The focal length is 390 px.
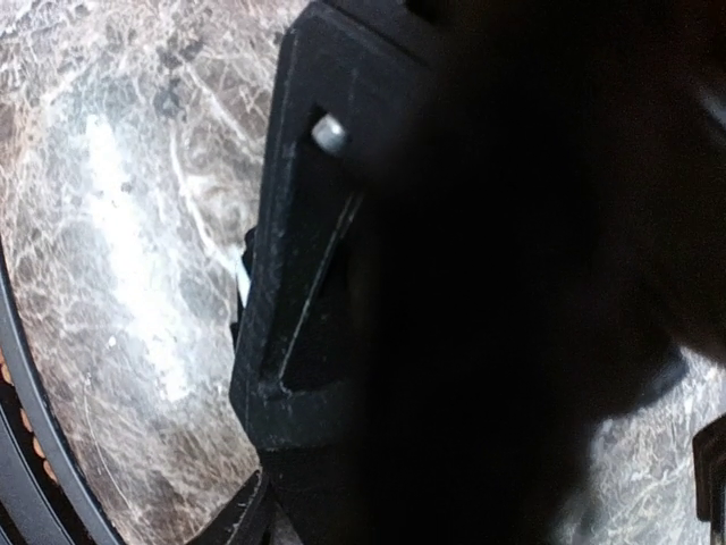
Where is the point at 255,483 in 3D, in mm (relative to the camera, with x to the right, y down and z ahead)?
(-21, 47, 76)

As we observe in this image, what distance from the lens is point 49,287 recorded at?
77 mm

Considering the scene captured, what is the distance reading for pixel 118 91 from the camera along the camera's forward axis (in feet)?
0.249

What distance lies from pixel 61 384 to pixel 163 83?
8.2cm

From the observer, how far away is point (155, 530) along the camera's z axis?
0.090 meters

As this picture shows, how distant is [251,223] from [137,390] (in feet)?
0.170

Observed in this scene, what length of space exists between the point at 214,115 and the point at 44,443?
0.103 metres

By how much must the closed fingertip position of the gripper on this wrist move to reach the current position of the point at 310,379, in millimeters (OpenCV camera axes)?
(-7, -34, -30)

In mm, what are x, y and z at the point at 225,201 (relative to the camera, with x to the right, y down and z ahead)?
(-29, -16, 86)

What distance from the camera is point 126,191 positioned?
8.0cm

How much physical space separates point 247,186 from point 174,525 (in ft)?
0.329

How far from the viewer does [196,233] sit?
0.085 metres

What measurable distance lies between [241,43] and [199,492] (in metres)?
0.120

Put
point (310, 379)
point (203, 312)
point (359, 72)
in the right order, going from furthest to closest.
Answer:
1. point (203, 312)
2. point (310, 379)
3. point (359, 72)

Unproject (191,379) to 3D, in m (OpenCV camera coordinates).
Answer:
(-0.040, 0.027, 0.089)

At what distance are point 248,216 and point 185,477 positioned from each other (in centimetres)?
7.3

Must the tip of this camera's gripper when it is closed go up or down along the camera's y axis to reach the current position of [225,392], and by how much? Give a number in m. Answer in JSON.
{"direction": "up", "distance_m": 0.022}

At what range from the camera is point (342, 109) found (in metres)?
0.039

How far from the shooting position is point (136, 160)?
80 millimetres

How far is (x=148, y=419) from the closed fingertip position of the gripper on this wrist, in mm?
56

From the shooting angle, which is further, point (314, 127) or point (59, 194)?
point (59, 194)

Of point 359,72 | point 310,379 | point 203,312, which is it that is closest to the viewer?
point 359,72

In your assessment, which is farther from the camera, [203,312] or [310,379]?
[203,312]

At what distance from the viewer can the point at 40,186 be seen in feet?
0.242

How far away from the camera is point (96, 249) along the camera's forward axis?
0.080 metres

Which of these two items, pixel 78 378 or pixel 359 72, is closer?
pixel 359 72
